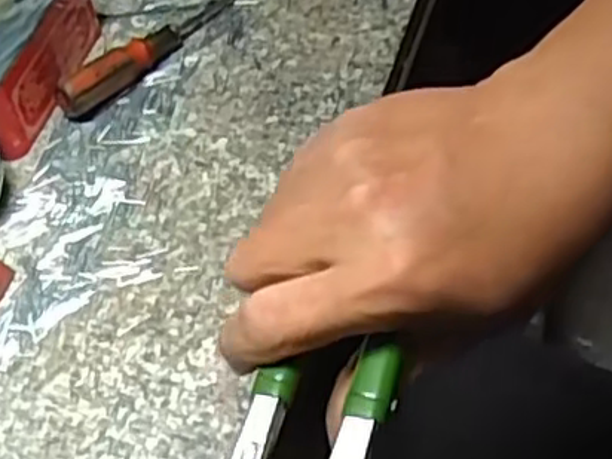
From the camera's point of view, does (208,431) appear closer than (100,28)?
Yes

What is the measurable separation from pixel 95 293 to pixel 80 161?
0.091m

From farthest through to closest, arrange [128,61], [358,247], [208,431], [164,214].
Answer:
1. [128,61]
2. [164,214]
3. [208,431]
4. [358,247]

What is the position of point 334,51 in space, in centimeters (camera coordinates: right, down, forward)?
(1.4, -9.9, 50.9)

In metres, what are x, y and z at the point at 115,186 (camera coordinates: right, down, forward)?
(-0.100, -0.023, 0.452)

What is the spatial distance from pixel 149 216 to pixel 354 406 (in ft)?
0.710

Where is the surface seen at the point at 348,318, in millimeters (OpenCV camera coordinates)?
(11, 25, 249)

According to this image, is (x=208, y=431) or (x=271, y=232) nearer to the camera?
(x=271, y=232)

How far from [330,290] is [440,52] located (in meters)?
0.503

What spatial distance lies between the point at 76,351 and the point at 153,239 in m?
0.071

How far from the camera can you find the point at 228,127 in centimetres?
47.7

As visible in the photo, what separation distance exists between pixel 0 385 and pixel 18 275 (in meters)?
0.061

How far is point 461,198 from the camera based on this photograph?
10.19 inches

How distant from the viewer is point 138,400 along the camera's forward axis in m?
0.375

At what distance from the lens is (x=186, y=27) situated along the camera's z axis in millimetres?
528

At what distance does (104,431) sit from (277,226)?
14.8 centimetres

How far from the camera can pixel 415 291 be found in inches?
9.74

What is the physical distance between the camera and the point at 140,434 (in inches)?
14.34

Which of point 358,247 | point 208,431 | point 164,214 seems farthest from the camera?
point 164,214

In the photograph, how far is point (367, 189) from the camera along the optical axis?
0.834 feet

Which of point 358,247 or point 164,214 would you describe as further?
point 164,214

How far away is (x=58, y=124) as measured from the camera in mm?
484

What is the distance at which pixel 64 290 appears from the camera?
41.3 cm
